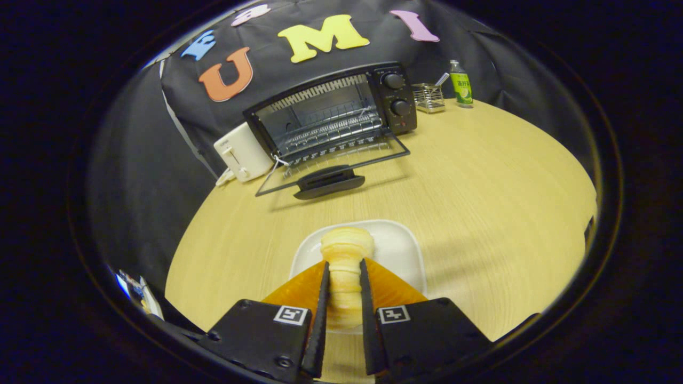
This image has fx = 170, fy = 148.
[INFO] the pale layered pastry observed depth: 139 mm
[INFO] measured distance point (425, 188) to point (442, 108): 354 mm
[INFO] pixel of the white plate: (403, 250)
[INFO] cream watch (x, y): not visible
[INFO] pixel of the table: (480, 186)
